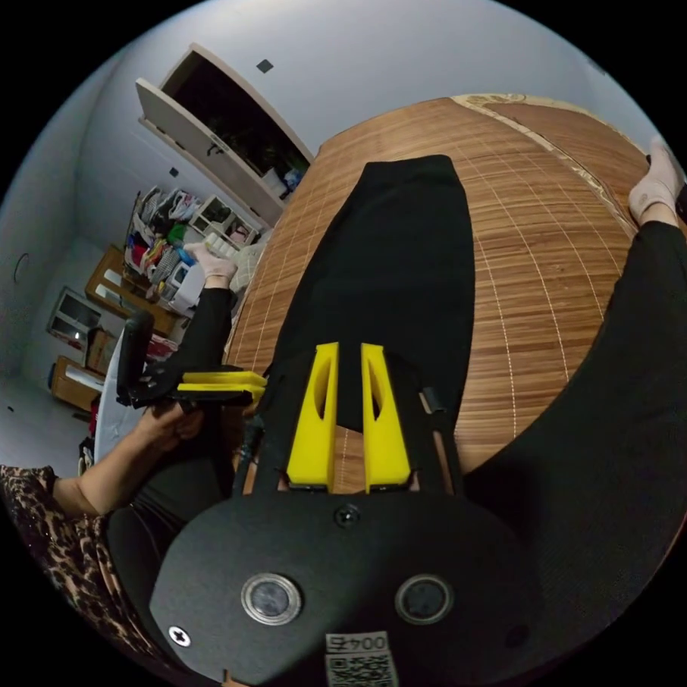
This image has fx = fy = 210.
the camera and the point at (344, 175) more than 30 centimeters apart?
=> Yes
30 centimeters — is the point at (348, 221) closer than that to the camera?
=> No
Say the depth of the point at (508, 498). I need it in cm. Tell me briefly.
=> Somewhere near 14.1 centimeters.
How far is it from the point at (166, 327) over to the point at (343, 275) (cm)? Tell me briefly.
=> My estimate is 473.4 centimeters.
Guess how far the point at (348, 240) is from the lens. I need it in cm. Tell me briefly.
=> 41.0 centimeters.
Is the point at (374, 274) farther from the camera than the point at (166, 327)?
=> No
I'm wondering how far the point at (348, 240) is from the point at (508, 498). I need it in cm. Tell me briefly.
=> It's about 48.6 centimeters.
